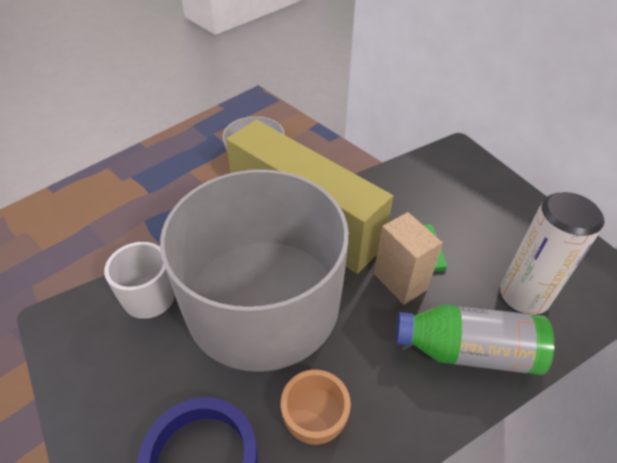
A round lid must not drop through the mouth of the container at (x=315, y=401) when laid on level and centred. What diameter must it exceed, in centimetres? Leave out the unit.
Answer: 5.0
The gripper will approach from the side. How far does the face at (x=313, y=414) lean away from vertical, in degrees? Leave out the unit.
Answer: 90
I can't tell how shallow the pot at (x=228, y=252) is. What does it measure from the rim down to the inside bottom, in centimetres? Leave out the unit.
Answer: 10.8
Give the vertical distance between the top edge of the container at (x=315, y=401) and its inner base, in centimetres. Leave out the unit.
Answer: 2.4
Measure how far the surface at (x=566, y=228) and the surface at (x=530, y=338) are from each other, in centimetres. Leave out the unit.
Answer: 10.2
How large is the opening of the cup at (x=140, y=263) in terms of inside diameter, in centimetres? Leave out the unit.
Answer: 5.3
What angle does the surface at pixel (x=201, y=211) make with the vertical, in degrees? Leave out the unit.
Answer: 1
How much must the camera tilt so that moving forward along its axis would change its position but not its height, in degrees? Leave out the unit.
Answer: 48
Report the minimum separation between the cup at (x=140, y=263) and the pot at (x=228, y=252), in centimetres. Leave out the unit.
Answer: 0.9
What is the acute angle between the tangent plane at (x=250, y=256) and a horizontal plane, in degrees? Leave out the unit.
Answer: 0
